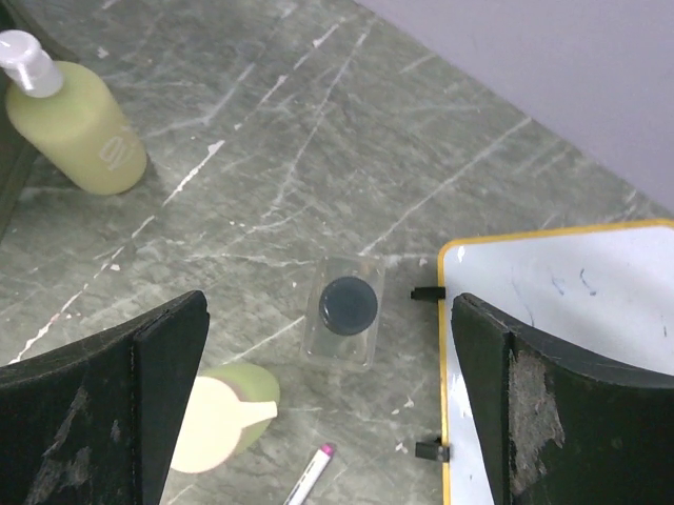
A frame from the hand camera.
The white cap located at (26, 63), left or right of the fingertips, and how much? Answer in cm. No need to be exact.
Roughly 21 centimetres to the left.

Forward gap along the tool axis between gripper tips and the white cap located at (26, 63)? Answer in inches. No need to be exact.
I'd say 8 inches.

